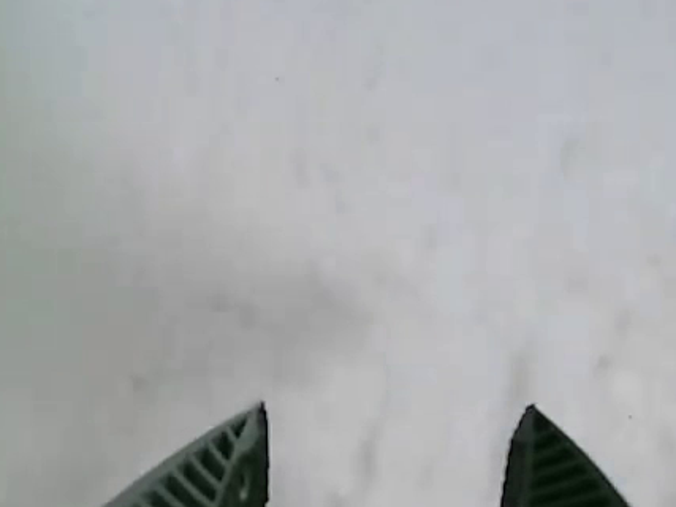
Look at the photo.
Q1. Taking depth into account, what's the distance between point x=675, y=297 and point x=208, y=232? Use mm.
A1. Around 106mm.

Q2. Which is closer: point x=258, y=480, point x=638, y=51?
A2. Point x=258, y=480.

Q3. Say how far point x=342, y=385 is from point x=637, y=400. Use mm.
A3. Around 66mm.

